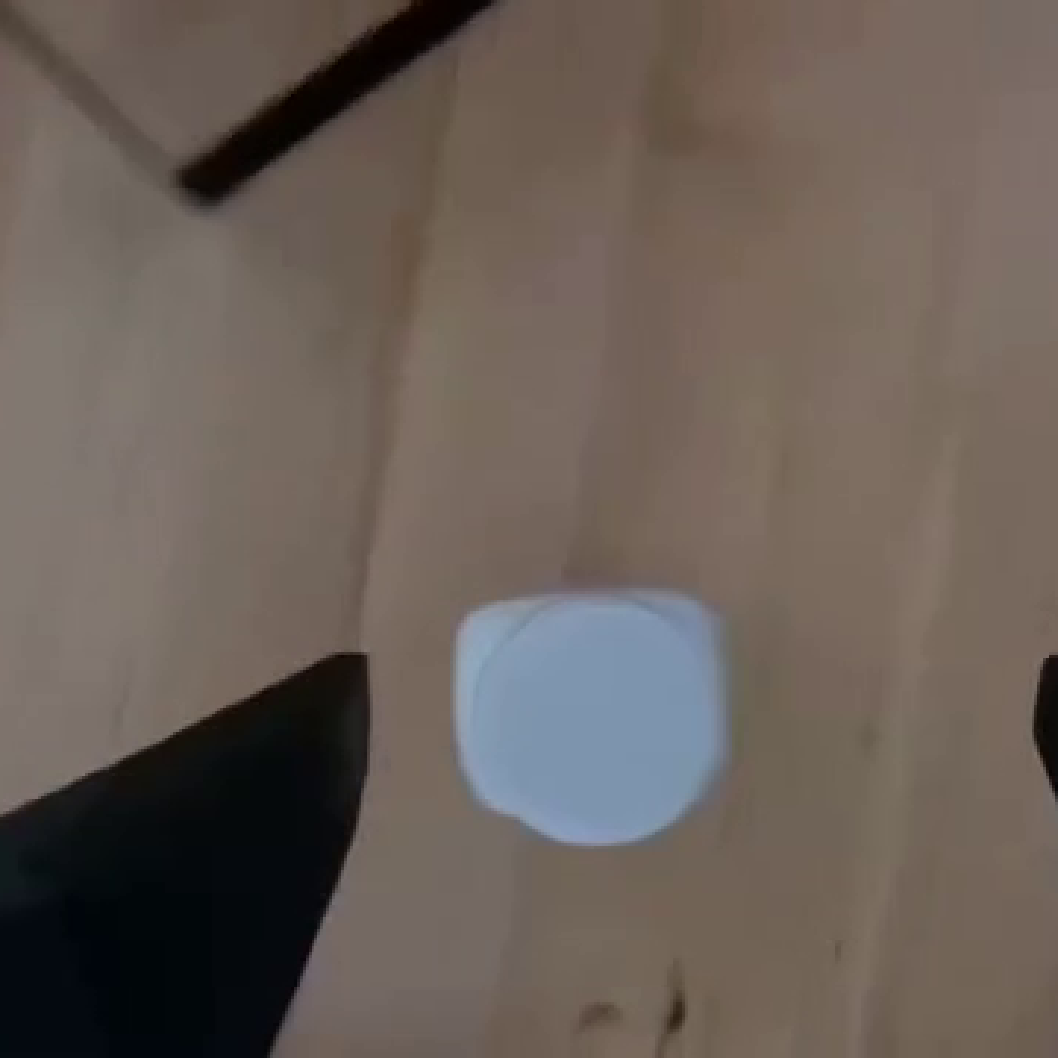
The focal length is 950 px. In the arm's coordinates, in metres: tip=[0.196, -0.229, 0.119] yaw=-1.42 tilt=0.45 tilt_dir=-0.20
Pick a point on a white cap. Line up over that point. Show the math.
White cap: at (589, 671)
Spot straight below the gripper: (655, 676)
Offset right in the image ≈ -0.011 m
Offset up in the image ≈ 0.002 m
Image right, in the arm's axes = (cos(yaw), sin(yaw)) = (cos(-1.42), sin(-1.42)) = (0.150, -0.989)
Image up, in the arm's axes = (-sin(yaw), cos(yaw)) = (0.989, 0.150)
Move = offset right * image right + offset up * image up = -0.011 * (0.150, -0.989) + 0.002 * (0.989, 0.150) = (0.000, 0.011) m
New position = tip + move = (0.196, -0.229) + (0.000, 0.011) = (0.196, -0.218) m
Distance to move = sqrt(0.000^2 + 0.011^2) = 0.011 m
Lined up before moving (within 0.02 m)? 0.011 < 0.02, so yes
